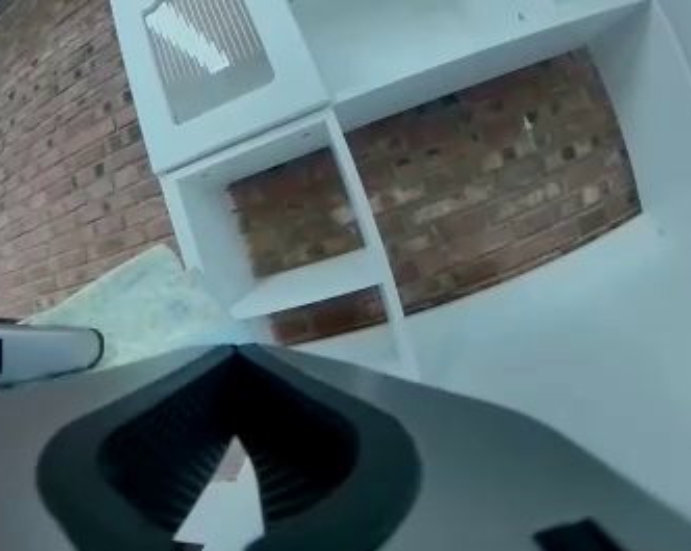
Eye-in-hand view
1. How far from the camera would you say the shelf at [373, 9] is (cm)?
Looks like 57.9 centimeters.
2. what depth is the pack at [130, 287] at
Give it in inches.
I'd say 6.5 inches.
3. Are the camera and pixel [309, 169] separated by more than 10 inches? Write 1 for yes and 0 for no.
1
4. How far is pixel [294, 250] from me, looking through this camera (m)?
About 0.777 meters from the camera.
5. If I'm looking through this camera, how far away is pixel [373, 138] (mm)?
That's 722 millimeters.
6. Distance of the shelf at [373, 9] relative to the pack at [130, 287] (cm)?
Approximately 77.1 centimeters.
